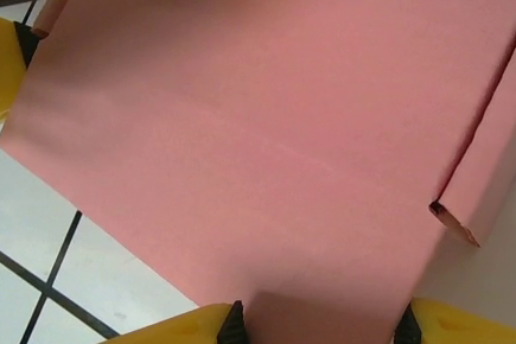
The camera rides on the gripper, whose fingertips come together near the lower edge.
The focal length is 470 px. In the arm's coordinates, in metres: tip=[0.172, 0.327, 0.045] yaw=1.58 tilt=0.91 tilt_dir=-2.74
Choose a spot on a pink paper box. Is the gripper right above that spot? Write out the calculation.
Pink paper box: at (261, 119)
Where the gripper would land: (317, 327)
Gap right in the image ~ -0.009 m
Gap up in the image ~ 0.044 m
Image right, in the arm's axes = (cos(yaw), sin(yaw)) = (cos(1.58), sin(1.58)) = (-0.009, 1.000)
Image up, in the arm's axes = (-sin(yaw), cos(yaw)) = (-1.000, -0.009)
Move = gap right * image right + gap up * image up = -0.009 * (-0.009, 1.000) + 0.044 * (-1.000, -0.009) = (-0.044, -0.009) m
Goal = tip + move = (0.172, 0.327) + (-0.044, -0.009) = (0.128, 0.318) m
Distance to move = sqrt((-0.044)**2 + (-0.009)**2) = 0.045 m
Lined up (within 0.02 m)? 0.045 >= 0.02, so no
